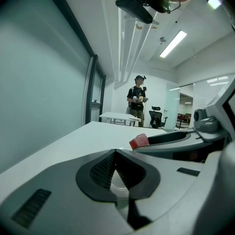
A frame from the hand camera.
Could you estimate how far the surface at <59, 139> is from the camera, in m? Number only. 0.22
distance camera the surface at <169, 92>
(in m) Number only. 2.84
The surface at <158, 66> is how far from the camera, in m? Number only. 2.68
